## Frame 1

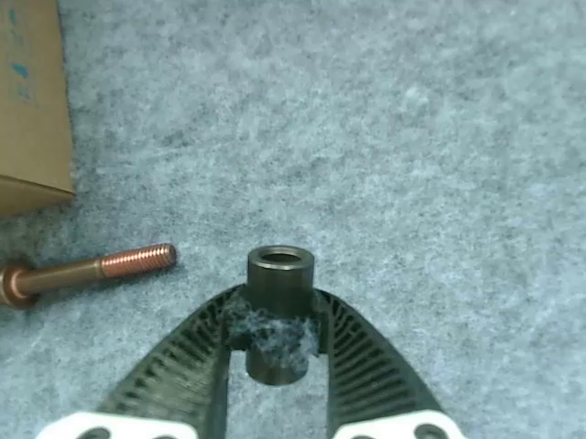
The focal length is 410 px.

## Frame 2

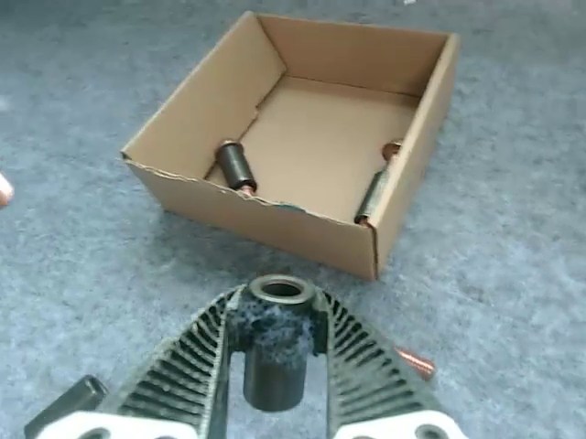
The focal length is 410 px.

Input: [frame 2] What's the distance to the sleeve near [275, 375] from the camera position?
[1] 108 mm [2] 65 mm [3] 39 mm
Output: [1]
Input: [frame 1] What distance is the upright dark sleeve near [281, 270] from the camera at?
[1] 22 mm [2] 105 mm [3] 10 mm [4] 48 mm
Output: [2]
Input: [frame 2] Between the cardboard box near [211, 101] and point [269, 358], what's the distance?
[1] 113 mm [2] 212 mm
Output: [2]
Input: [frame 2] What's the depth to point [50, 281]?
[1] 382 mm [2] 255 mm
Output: [2]
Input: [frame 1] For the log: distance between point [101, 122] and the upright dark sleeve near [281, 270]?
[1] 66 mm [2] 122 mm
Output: [2]
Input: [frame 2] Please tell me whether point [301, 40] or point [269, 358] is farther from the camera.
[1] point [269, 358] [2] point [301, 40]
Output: [2]
